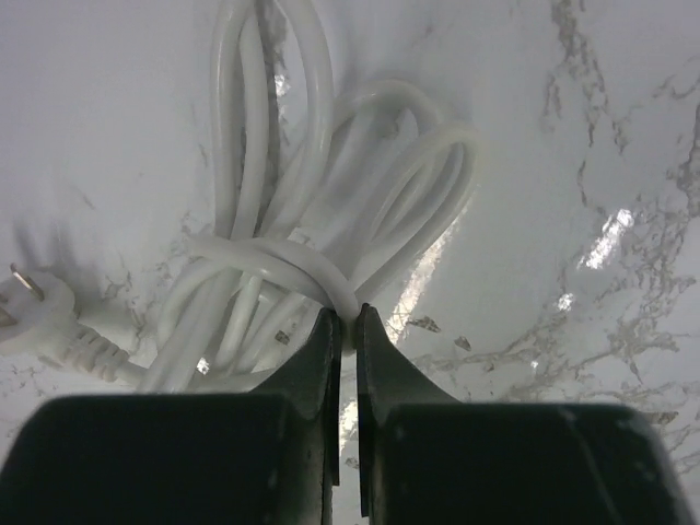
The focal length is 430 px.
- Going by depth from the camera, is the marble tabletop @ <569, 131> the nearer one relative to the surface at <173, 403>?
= no
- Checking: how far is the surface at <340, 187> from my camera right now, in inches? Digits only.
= 6.2
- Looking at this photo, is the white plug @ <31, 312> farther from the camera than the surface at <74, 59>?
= yes
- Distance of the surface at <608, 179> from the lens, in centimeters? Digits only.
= 15.6
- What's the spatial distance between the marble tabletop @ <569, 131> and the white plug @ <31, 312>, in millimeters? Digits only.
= 214
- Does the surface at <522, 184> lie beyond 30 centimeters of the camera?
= no
